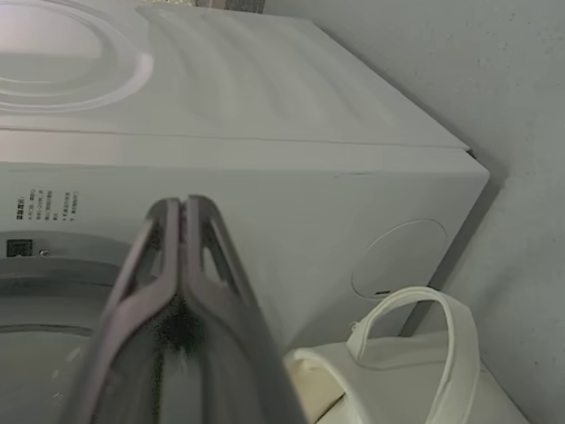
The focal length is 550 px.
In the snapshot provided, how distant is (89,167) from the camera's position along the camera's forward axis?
0.41 meters

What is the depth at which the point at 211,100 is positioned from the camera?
55.0 cm

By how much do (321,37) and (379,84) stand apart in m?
0.16

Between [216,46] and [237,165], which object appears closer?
[237,165]

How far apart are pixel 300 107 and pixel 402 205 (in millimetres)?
144

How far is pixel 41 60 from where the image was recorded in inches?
19.72

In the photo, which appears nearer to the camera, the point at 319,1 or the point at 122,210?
the point at 122,210

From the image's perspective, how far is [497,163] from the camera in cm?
63.6

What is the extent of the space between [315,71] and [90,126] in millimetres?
345

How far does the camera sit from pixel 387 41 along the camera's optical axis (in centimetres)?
80.2

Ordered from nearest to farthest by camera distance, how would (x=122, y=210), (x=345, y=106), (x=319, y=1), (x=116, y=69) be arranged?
(x=122, y=210) < (x=116, y=69) < (x=345, y=106) < (x=319, y=1)

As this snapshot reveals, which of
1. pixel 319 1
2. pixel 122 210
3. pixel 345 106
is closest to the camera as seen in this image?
pixel 122 210

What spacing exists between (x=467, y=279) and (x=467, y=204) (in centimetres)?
10.3

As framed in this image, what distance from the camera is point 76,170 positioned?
405 mm

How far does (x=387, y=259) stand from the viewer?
2.037 ft

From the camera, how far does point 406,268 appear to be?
0.64 metres

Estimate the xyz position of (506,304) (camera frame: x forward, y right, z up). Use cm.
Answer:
(63.2, 22.7, -9.3)

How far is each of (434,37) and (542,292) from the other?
32.8 centimetres

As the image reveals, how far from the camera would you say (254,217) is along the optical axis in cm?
51.0

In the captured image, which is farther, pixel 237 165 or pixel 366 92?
pixel 366 92

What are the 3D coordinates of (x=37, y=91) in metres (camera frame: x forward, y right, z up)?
(0.454, -0.218, 0.105)

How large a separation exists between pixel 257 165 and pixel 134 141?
4.26 inches

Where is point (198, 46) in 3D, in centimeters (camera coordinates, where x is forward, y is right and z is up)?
(65.6, -10.3, 20.4)
